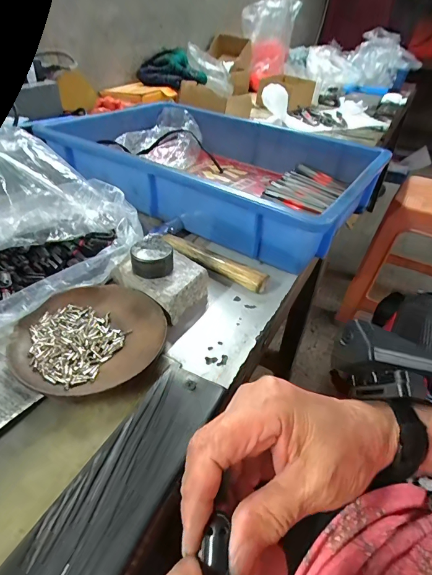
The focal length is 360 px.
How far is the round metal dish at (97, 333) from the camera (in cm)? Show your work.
Edge pixels: (9, 367), (165, 314)
Actual span ≈ 13.2 cm
Span in pixels = √((165 - 9)² + (367 - 314)²) = 165 px
Distance from the camera = focal length · actual span / span in pixels = 360 · 13.2 / 165 = 28.8 cm
